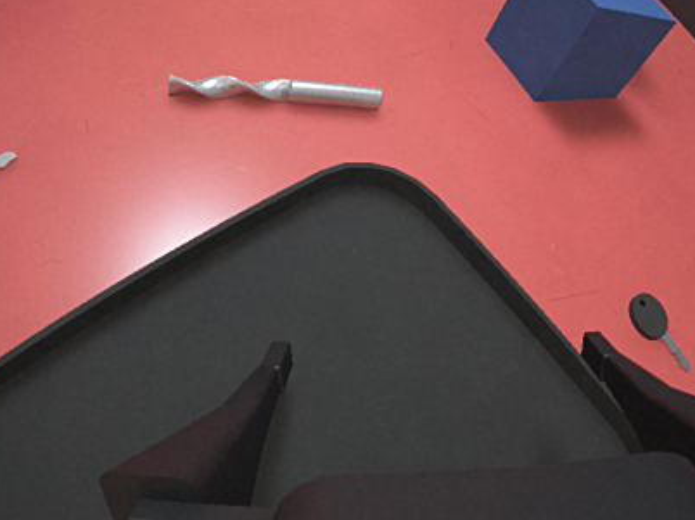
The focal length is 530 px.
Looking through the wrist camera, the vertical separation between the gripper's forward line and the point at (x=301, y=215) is 3cm up.
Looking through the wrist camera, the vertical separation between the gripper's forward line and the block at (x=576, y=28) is 12cm up.
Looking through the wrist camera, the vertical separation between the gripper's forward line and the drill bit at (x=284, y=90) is 8cm up.
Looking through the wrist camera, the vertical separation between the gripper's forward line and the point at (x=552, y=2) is 14cm up.
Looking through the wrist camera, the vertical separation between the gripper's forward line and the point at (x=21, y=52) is 12cm up.
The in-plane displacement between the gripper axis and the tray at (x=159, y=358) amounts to 9cm left and 0cm down.
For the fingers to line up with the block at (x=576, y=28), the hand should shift 8cm right.
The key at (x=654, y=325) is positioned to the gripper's right.
